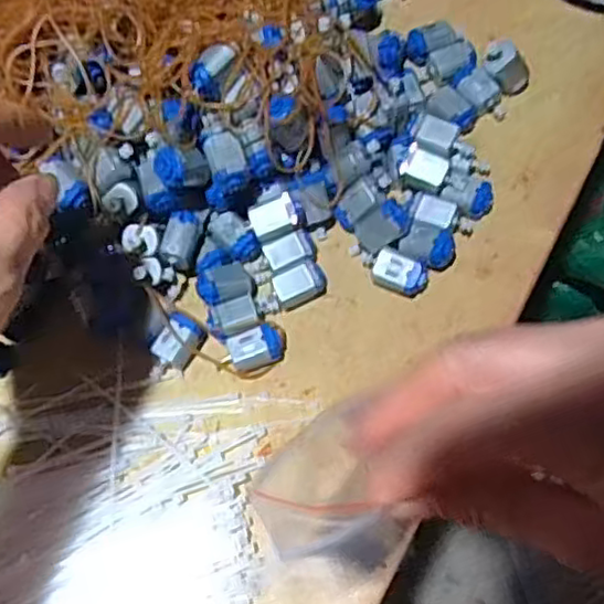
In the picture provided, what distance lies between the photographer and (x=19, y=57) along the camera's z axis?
37.8cm

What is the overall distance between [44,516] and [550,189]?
31.9 centimetres

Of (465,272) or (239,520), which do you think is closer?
(239,520)

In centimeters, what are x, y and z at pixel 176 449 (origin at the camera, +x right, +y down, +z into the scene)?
(-6.4, 7.5, 35.0)

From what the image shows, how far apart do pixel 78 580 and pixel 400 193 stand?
266 millimetres

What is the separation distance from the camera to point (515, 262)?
385 mm

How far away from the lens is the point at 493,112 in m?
0.430

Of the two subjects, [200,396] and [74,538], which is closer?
[74,538]

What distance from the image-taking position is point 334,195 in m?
0.394

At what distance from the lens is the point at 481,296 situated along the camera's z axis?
0.377m

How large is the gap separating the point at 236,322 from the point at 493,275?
0.139 metres

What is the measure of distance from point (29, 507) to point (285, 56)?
0.258m

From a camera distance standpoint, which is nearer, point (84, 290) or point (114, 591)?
point (114, 591)

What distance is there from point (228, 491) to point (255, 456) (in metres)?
0.022

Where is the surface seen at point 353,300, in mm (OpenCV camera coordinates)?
(28, 1, 385)

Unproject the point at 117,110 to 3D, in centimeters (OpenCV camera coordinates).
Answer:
(-9.5, -9.6, 37.6)

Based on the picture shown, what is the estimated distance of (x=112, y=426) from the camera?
354mm

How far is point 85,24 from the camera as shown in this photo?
0.381m

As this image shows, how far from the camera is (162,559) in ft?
1.045

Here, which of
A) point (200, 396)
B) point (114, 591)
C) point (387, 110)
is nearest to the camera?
point (114, 591)

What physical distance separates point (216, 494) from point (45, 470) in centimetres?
8.9

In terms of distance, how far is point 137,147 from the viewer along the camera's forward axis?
0.377 m

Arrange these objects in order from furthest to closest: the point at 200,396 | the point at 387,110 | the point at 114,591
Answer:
the point at 387,110
the point at 200,396
the point at 114,591
